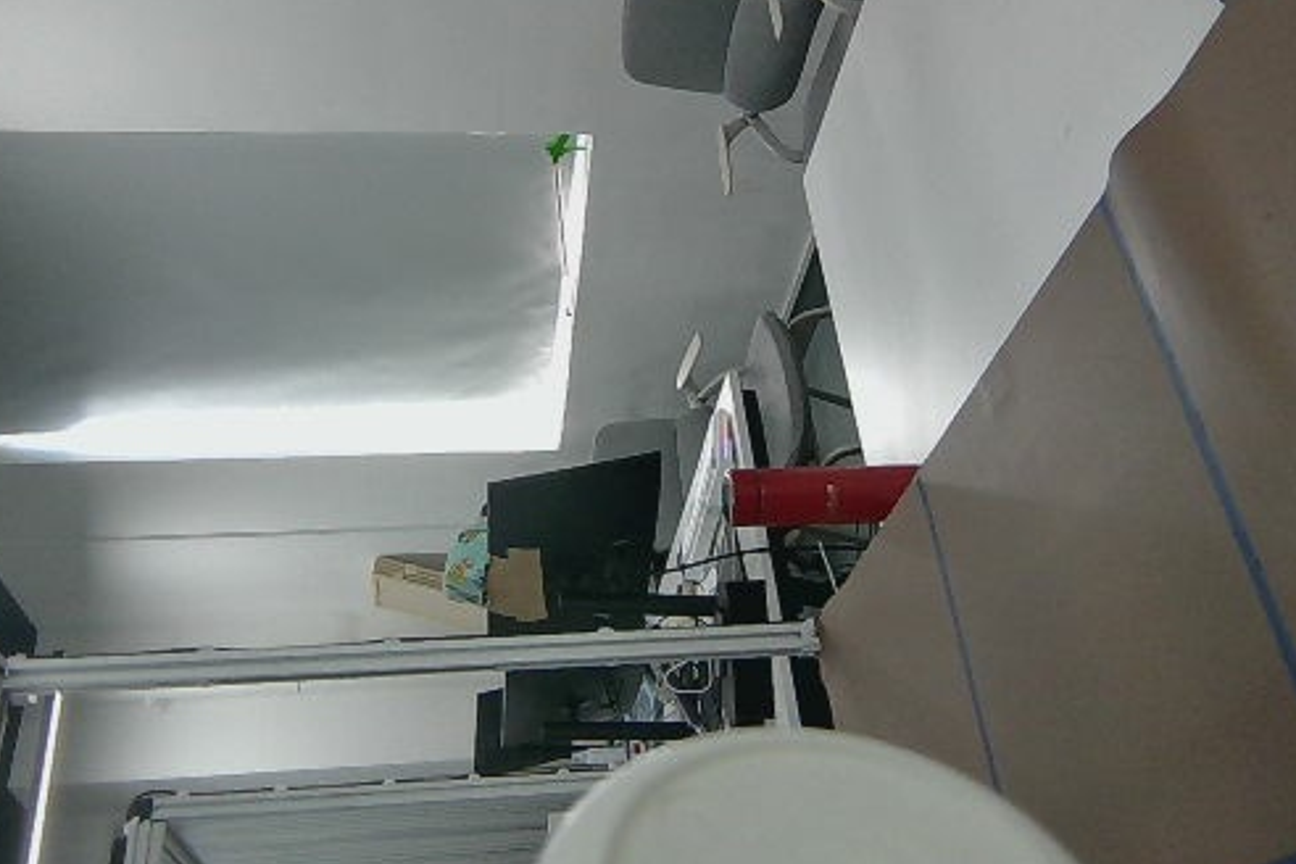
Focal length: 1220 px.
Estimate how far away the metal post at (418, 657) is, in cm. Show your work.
True size: about 89.5 cm
Opposite edges: (6, 676), (816, 639)
Size in pixels = sqrt((816 - 6)^2 + (676 - 639)^2) = 811 px
Depth = focal length * true size / size in pixels = 1220 * 89.5 / 811 = 134.6 cm
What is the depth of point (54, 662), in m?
1.33
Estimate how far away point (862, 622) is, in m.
1.28
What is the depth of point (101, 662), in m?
1.33
